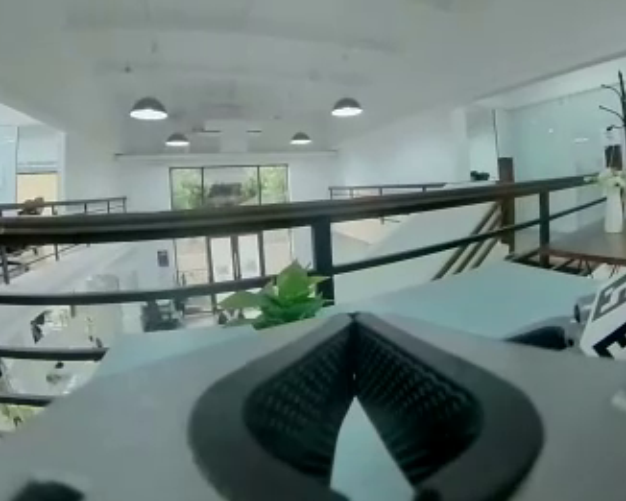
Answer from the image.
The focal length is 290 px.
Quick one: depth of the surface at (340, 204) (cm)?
Somewhere near 93.6 centimeters.

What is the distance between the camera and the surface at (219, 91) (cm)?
The camera is 517.3 centimeters from the surface at (219, 91).

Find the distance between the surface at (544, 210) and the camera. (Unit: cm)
About 137.3 centimeters from the camera.

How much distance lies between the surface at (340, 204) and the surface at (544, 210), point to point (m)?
I get 1.322 meters.

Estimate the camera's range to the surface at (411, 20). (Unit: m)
I'd say 3.372 meters.

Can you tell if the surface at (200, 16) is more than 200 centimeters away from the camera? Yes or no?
Yes.

